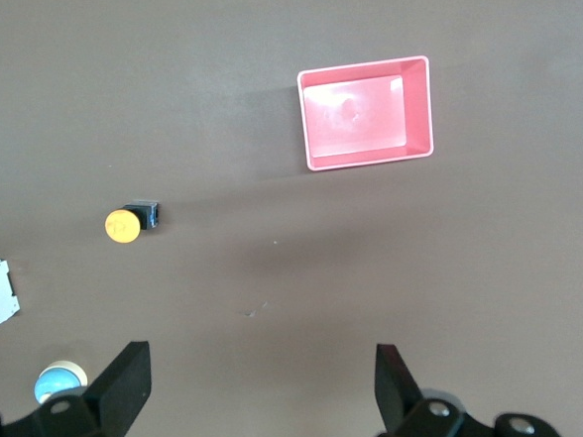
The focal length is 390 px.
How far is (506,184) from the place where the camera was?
51.5 cm

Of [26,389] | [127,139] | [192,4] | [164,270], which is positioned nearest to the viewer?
[192,4]

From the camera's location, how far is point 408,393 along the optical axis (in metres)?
0.115

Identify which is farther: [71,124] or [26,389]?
[26,389]

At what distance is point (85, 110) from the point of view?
479 millimetres

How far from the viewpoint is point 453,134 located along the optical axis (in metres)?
0.498

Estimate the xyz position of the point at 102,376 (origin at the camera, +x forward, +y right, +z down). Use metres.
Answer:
(0.123, -0.061, 0.051)

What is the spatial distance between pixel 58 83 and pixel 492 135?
55.7cm

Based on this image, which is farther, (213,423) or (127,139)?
(213,423)

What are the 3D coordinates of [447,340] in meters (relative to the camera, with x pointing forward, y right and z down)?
(0.562, 0.229, 0.179)

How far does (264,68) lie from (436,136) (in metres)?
0.238

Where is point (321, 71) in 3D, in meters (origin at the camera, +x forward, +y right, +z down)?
(0.413, 0.033, -0.159)

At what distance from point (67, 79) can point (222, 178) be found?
225mm

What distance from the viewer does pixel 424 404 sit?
0.108 m

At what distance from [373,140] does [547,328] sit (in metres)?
0.386

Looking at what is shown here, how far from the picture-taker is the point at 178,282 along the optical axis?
53.2 centimetres

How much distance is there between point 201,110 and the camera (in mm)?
483

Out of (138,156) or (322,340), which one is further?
(322,340)

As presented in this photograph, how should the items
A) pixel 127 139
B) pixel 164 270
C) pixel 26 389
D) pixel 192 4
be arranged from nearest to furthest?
pixel 192 4 → pixel 127 139 → pixel 164 270 → pixel 26 389

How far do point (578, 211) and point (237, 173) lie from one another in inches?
18.55

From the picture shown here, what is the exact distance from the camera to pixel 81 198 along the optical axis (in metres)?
0.503

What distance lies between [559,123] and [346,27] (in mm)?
308

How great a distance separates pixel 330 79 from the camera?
45.8cm
